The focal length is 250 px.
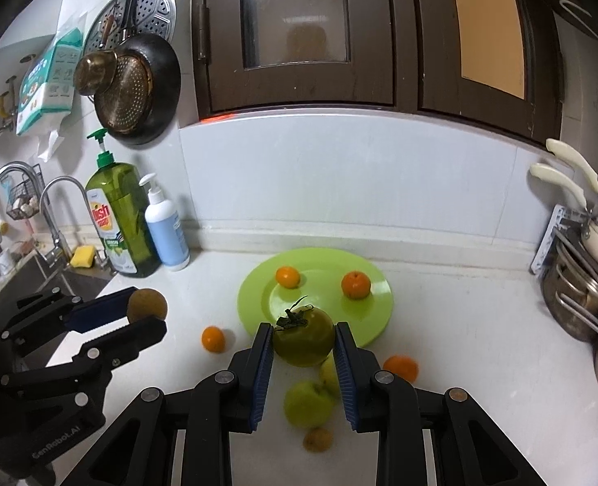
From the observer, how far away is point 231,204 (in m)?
0.450

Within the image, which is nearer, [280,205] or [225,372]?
[225,372]

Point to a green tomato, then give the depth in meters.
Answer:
(305, 337), 0.100 meters

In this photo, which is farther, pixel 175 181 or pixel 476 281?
pixel 175 181

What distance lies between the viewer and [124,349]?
97mm

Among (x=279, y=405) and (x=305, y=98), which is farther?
(x=305, y=98)

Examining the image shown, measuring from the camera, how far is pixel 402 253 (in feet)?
1.381

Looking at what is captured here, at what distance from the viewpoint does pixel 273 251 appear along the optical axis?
46.9cm

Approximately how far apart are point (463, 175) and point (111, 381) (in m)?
0.614

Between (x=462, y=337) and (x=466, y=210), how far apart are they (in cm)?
21.9

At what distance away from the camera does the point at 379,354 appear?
27.6cm

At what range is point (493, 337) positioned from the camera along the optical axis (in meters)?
0.266

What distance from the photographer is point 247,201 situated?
441 mm

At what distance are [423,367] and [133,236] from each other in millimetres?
498

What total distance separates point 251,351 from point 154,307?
0.242ft

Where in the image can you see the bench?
(463, 349)

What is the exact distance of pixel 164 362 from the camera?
271 millimetres

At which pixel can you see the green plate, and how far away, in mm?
(377, 304), 327 mm

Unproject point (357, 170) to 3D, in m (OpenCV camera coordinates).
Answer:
(0.090, -0.114, 0.377)

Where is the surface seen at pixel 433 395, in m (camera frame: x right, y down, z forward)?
(0.045, 0.050, 0.065)
